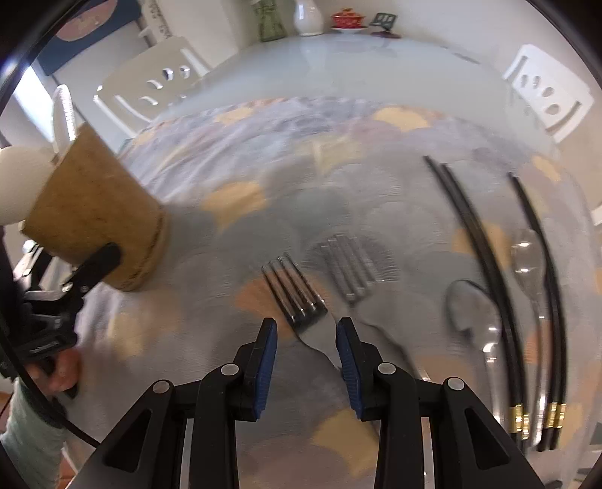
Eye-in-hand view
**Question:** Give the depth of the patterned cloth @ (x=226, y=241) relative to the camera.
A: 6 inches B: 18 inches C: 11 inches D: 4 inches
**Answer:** A

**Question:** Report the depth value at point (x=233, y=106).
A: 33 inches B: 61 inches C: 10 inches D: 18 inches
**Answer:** C

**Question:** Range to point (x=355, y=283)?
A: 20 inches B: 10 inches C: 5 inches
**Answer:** C

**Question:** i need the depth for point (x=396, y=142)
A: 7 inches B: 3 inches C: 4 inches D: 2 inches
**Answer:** A

